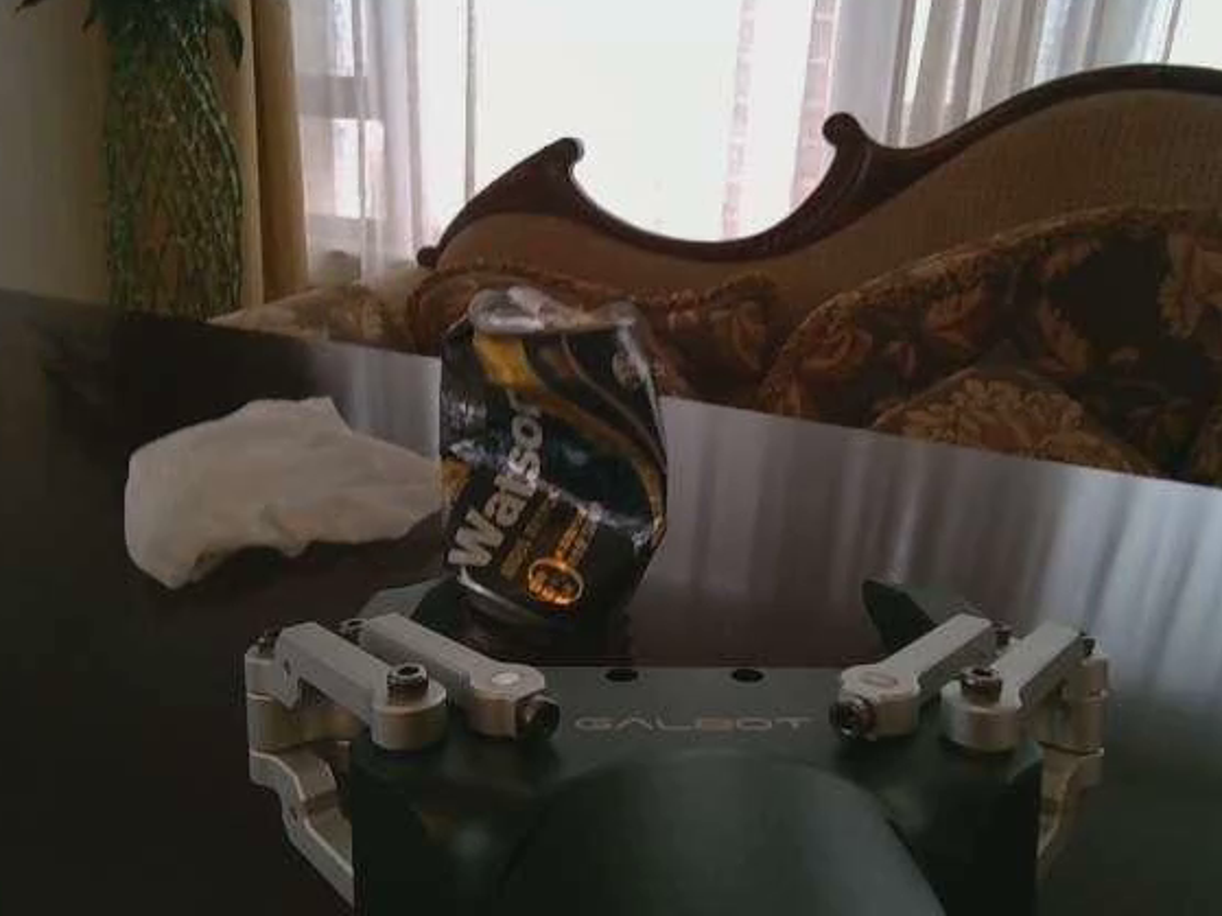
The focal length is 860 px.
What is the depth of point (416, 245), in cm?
255.5
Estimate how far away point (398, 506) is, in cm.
31.9
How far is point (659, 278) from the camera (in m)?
1.63
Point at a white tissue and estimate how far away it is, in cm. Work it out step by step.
Location: (278, 477)
Endpoints: (124, 515), (410, 450)
Apparent span = √((410 − 124)² + (515 − 450)²) = 293 px
Physical span ≈ 10.2 cm
Depth = focal length × physical span ÷ apparent span = 860 × 10.2 ÷ 293 = 29.9 cm
